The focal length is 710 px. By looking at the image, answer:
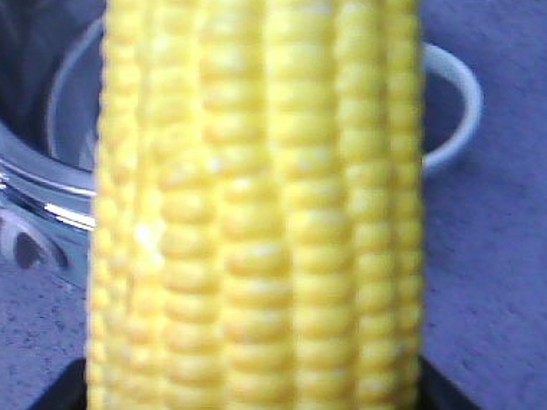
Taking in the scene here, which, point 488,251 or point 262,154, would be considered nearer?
point 262,154

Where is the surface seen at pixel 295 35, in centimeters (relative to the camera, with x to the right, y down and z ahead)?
(0.2, -1.9, 8.2)

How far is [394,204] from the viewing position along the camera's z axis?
8.7 centimetres

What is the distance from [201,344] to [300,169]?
0.075ft

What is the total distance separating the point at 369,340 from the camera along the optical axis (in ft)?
0.282

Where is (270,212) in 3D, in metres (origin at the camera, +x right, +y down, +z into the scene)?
(0.000, 0.001, 0.080)

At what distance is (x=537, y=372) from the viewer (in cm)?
37.1

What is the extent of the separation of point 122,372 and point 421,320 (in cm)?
3.8

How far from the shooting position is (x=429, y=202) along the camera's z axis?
42.6cm

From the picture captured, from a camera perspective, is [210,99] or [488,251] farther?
[488,251]

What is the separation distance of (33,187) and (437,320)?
223 millimetres

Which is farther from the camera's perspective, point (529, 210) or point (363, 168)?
point (529, 210)

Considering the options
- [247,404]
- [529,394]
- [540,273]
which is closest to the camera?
[247,404]

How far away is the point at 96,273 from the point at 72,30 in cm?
37.5

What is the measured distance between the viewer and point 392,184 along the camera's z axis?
87mm

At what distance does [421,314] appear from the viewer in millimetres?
92

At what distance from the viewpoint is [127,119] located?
85 mm

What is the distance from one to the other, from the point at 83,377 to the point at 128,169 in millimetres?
31

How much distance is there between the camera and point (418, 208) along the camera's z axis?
0.297 ft

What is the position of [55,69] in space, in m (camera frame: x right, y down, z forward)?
(-0.133, -0.083, 0.426)

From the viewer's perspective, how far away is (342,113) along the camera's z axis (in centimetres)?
8.4

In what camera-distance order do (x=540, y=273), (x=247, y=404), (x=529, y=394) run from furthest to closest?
(x=540, y=273)
(x=529, y=394)
(x=247, y=404)
